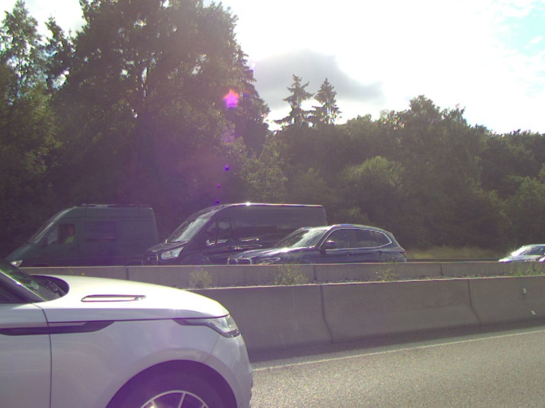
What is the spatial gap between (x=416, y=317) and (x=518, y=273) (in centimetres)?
341

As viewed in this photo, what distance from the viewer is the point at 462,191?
81491mm

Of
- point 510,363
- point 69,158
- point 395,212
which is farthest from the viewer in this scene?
point 395,212

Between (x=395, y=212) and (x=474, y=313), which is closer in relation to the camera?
(x=474, y=313)

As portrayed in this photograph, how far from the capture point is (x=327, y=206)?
197 feet

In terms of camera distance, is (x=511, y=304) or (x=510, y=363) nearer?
(x=510, y=363)

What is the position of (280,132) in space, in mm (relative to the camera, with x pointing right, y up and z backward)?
(849, 9886, -76285)

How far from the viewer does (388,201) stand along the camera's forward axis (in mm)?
64504

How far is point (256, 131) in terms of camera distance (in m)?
74.4

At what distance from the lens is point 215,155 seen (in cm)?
4571

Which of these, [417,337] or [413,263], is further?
[413,263]

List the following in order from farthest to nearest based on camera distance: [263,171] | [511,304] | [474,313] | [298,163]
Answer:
[298,163]
[263,171]
[511,304]
[474,313]

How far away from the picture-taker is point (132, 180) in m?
41.0

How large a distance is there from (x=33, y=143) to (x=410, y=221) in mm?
43242

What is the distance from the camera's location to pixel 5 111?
41223 mm

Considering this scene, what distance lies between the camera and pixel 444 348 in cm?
710

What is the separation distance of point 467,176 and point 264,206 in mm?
43973

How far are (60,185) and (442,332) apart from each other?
3778 centimetres

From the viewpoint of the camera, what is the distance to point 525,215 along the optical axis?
66.3 meters

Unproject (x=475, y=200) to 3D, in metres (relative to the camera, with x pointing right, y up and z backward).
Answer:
(28.65, 0.34, -79.68)

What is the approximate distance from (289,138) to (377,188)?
14415mm

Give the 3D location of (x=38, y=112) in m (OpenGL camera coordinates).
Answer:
(-19.75, 7.48, -42.62)

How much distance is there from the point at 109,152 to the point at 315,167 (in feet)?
122
